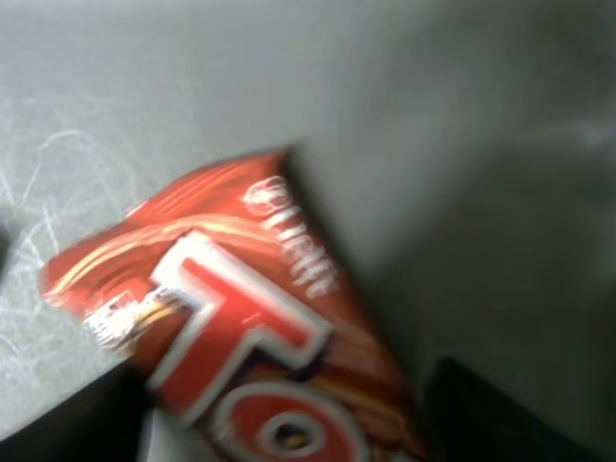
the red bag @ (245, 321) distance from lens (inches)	3
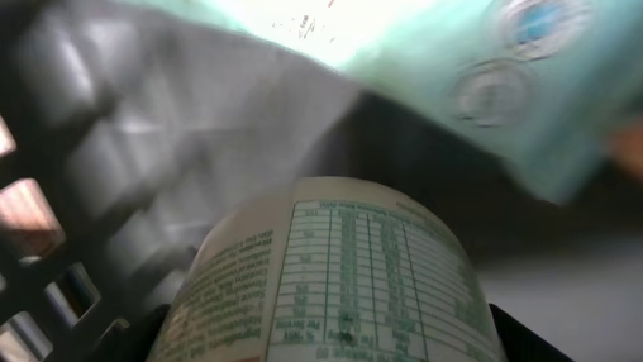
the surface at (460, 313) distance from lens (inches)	3
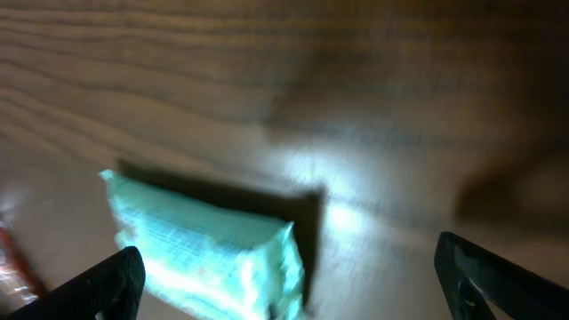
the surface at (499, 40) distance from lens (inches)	3
